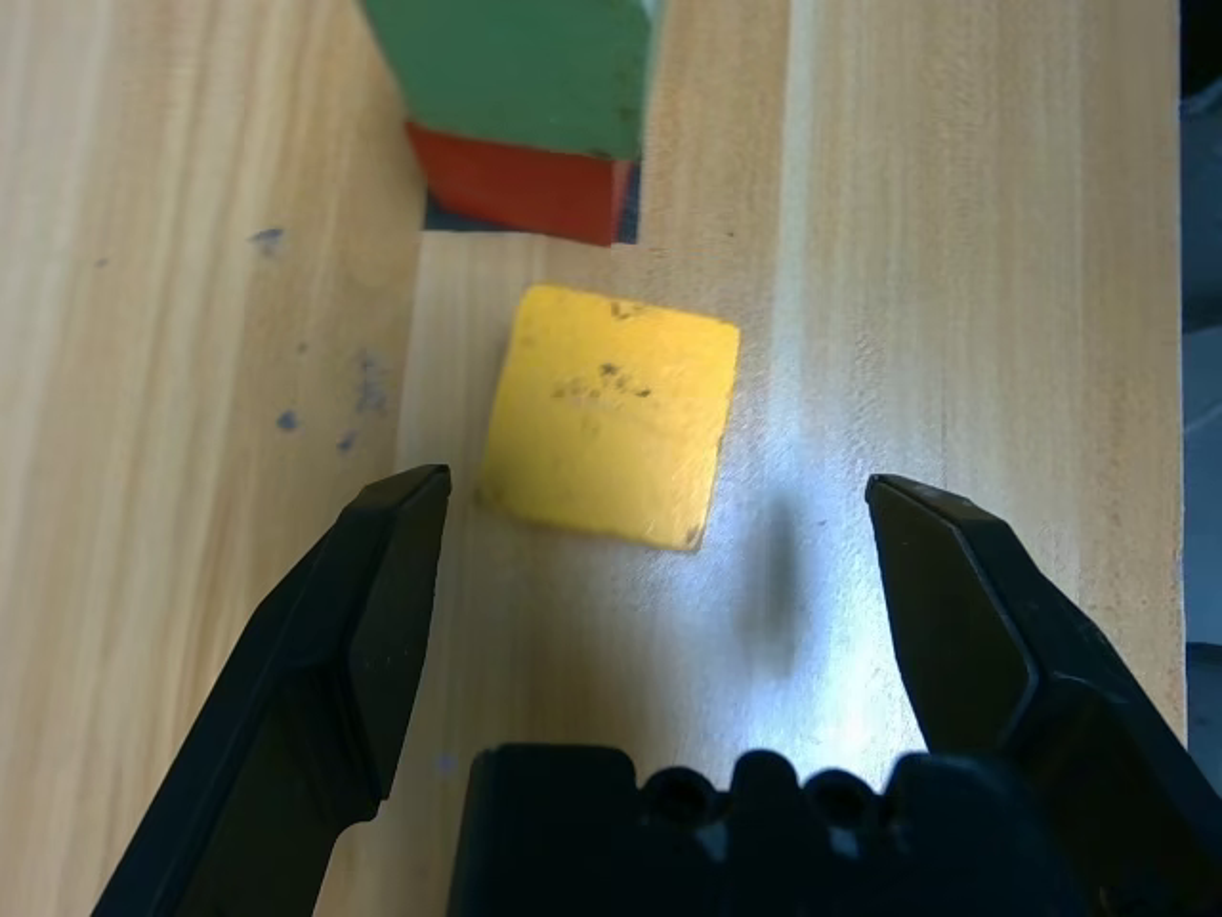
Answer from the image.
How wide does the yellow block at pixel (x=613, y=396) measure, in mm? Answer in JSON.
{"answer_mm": 39}

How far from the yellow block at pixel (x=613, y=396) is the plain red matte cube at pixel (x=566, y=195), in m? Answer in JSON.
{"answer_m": 0.050}

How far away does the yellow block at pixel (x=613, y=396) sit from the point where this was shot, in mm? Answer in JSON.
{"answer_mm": 128}

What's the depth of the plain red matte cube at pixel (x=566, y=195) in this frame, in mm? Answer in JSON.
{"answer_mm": 152}

